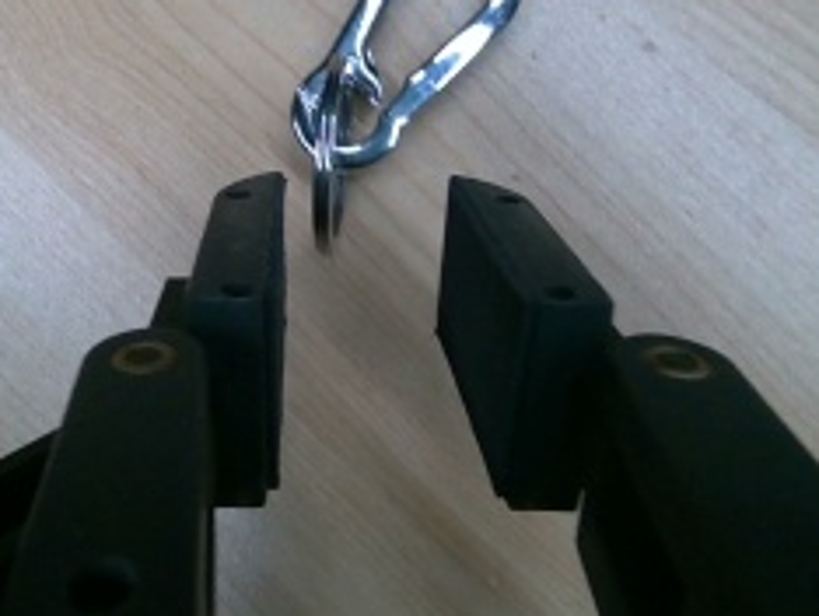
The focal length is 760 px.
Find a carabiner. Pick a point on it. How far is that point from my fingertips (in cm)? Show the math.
Where the fingertips would meet: pixel (362, 271), depth ≈ 11.2 cm
Carabiner: pixel (344, 82), depth ≈ 12.7 cm
Forward = object depth - fingertip depth = 12.7 - 11.2 = 1.5 cm
Right of the fingertips ≈ -0.2 cm
Down from the fingertips ≈ -3.0 cm
Distance = sqrt(forward^2 + right^2 + down^2) = sqrt(1.5^2 + (-0.2)^2 + (-3.0)^2) = 3.4 cm
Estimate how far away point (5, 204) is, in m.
0.134
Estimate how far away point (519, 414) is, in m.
0.078
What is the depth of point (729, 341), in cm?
12.4
